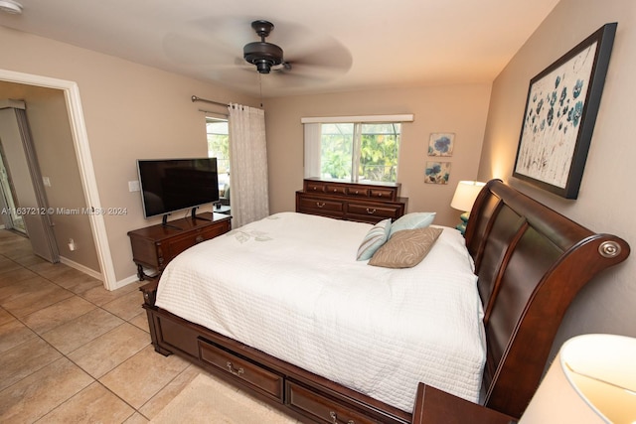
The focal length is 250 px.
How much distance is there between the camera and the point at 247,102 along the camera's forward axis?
4.30m

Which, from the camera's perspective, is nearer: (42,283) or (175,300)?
(175,300)

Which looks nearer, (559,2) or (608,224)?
(608,224)

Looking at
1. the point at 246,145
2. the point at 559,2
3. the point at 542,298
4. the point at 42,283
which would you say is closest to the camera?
the point at 542,298

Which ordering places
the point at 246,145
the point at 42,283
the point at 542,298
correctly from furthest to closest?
the point at 246,145 → the point at 42,283 → the point at 542,298

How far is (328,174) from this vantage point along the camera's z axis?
4359mm

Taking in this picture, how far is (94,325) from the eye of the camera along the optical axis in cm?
222

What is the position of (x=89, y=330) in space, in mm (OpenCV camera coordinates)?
(-1980, 1027, 2156)

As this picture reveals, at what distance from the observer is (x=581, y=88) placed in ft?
3.55

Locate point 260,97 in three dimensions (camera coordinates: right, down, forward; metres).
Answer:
(-1.01, -2.03, 4.41)

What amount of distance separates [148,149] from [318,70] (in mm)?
2195

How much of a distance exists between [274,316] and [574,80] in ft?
6.07

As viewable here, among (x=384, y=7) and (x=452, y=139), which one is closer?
(x=384, y=7)

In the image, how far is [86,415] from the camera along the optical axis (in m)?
1.47

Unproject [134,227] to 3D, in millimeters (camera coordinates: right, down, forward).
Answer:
(-2150, 186, 2912)

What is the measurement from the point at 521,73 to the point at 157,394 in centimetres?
359

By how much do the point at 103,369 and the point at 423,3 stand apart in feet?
10.7

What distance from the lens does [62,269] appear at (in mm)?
3168

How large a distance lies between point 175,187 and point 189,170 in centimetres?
29

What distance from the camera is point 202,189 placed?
11.2 feet

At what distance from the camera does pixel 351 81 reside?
3303mm

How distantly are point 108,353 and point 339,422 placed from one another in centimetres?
183

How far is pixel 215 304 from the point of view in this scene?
153cm
